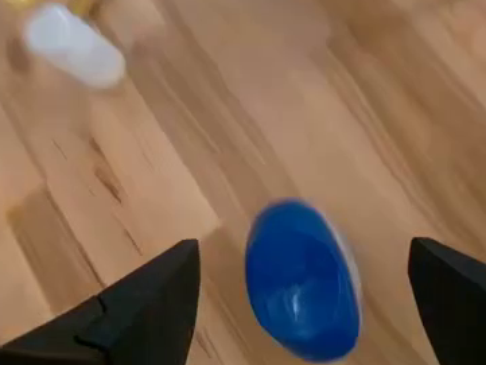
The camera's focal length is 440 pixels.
Q1. If someone looks at this photo as it is, which side, right or left, should they search for the small white bottle at (62, 39)?
A1. Left

Q2. Which gripper side, left or right, should face the small white bottle at (62, 39) for a sideways push, as the camera sees it?
A2. Left

